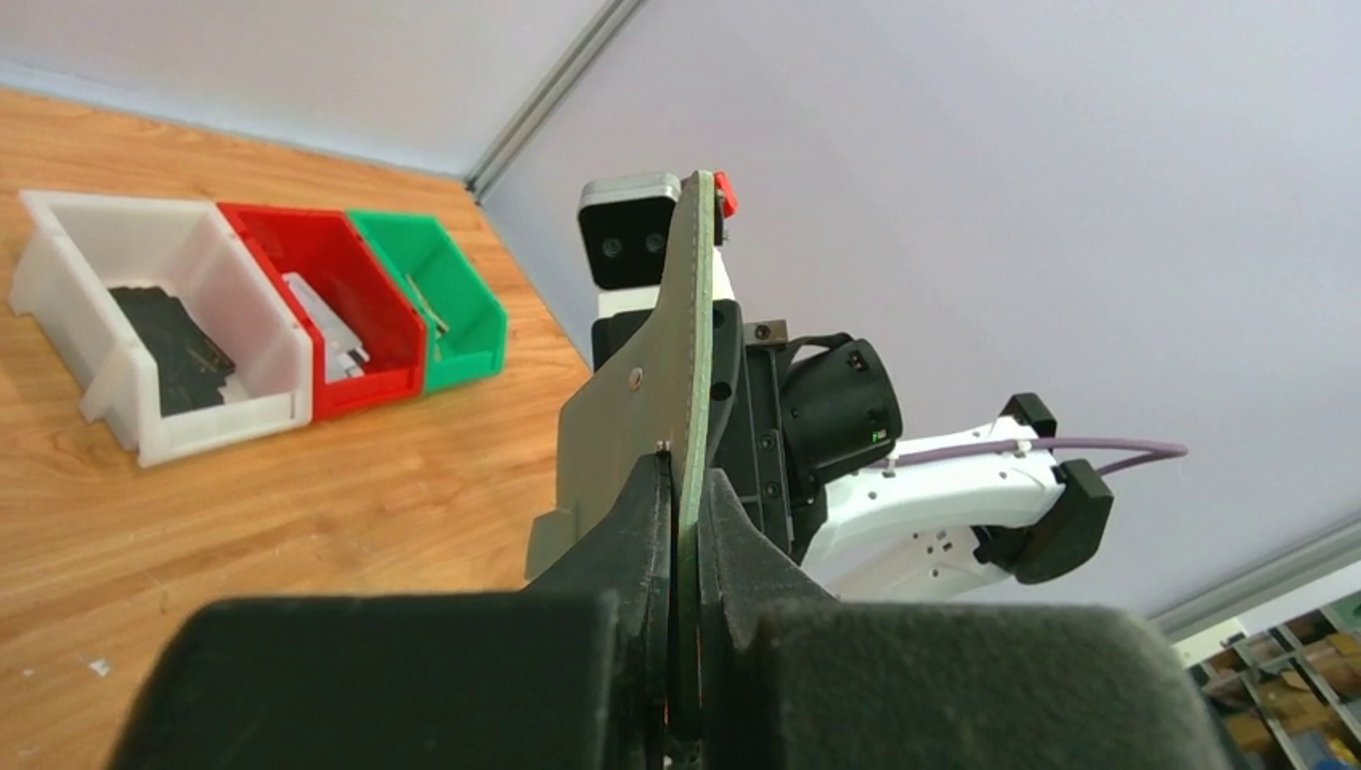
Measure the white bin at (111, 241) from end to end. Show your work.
Real span: about 19.0 cm
Endpoints: (73, 193), (238, 440)
Apparent span = sqrt((238 - 73)^2 + (440 - 193)^2) = 297 px
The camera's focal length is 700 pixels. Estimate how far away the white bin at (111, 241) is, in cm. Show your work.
Distance from the camera = focal length * real span / apparent span = 700 * 19.0 / 297 = 44.8 cm
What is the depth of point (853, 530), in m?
0.409
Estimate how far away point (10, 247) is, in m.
0.475
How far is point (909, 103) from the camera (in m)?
0.814
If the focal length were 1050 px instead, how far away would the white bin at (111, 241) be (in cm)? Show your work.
Distance from the camera = focal length * real span / apparent span = 1050 * 19.0 / 297 = 67.2 cm
